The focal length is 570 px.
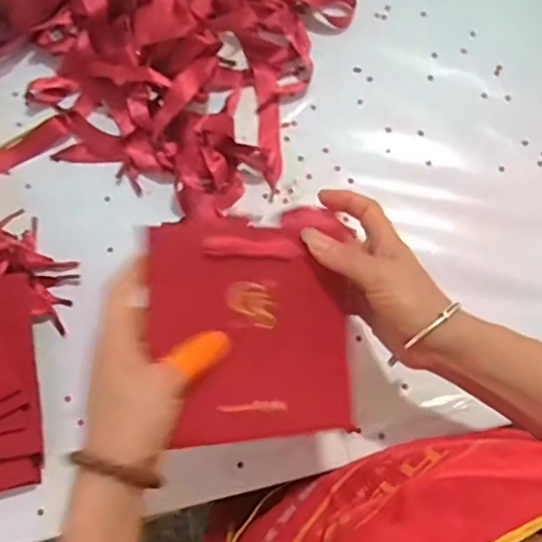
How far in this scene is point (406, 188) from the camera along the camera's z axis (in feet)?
1.70

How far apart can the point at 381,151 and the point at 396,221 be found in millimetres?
67

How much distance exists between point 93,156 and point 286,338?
11.08 inches

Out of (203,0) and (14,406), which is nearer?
(14,406)

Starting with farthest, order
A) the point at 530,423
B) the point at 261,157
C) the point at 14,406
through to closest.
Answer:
the point at 261,157 → the point at 14,406 → the point at 530,423

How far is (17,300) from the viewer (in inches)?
17.99

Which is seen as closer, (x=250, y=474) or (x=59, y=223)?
(x=250, y=474)

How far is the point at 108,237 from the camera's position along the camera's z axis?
20.16 inches

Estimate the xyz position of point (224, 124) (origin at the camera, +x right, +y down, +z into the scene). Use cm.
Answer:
(-4.1, -12.9, 50.3)

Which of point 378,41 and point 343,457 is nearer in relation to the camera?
point 343,457

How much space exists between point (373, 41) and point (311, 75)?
7.2cm

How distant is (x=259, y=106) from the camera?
20.99 inches

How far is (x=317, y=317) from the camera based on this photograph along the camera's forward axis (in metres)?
0.38

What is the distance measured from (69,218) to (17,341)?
0.13 m

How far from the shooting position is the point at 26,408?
1.417 ft

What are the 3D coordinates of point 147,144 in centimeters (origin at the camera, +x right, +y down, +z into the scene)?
(-11.0, -11.3, 51.0)

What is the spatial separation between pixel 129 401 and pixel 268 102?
1.070ft

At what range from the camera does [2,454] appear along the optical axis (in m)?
0.44

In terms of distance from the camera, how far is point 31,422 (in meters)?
0.44

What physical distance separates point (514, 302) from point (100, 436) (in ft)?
1.20

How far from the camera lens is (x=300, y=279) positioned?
1.234 feet

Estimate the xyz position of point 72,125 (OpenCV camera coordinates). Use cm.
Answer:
(-18.5, -13.6, 53.2)

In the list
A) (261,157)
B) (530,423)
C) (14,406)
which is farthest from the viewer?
(261,157)
